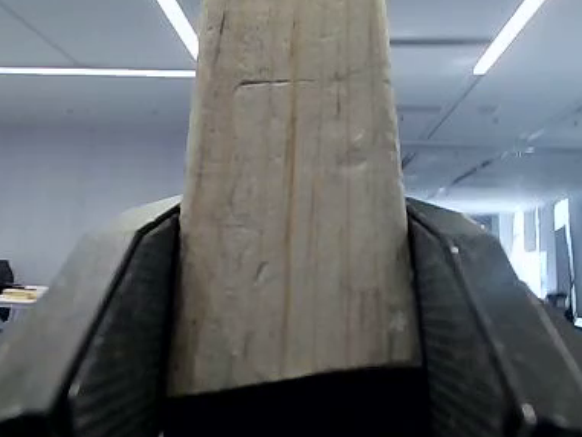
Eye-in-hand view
- Please tell me the depth of the spot at pixel column 335, row 29 as seen from the camera.
A. 0.093 m
B. 0.058 m
- A. 0.093 m
- how far away is the spot at pixel column 300, row 205 from the camera in this shot
A. 0.082 m
B. 0.147 m
- A. 0.082 m
- what is distance between the spot at pixel column 300, row 205 and the spot at pixel column 376, row 95
A. 0.095 m
B. 0.051 m
C. 0.015 m
D. 0.027 m
- D. 0.027 m
